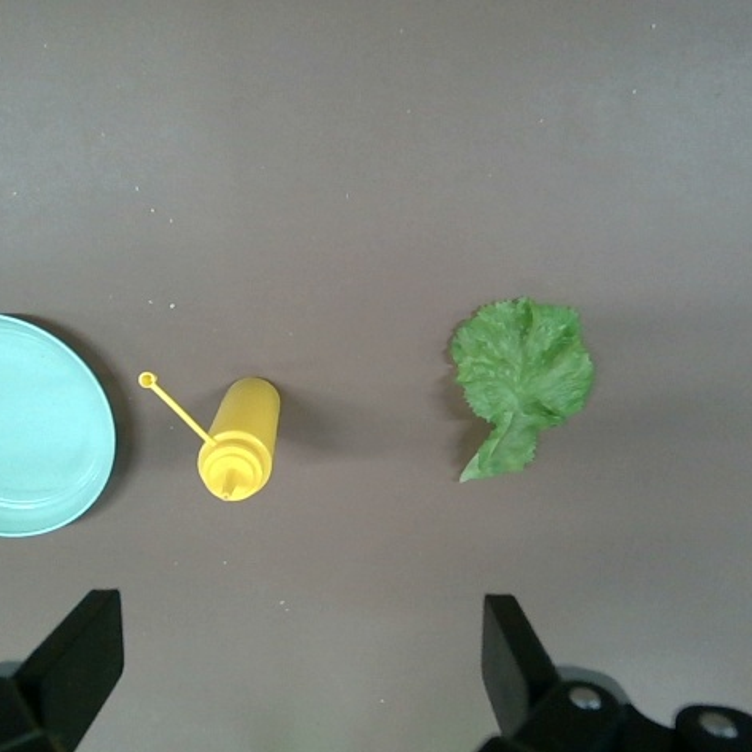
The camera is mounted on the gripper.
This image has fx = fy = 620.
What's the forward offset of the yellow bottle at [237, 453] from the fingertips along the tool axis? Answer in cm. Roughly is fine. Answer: 22 cm along the approach axis.
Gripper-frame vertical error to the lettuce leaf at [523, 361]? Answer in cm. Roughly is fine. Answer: Move 4 cm up.
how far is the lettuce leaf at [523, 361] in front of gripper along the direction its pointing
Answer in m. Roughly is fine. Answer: 0.35 m from the fingertips.
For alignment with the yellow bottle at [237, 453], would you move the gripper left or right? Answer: For the yellow bottle at [237, 453], it's left.
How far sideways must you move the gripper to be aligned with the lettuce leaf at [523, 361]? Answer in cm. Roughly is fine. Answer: From here, 16 cm to the right.
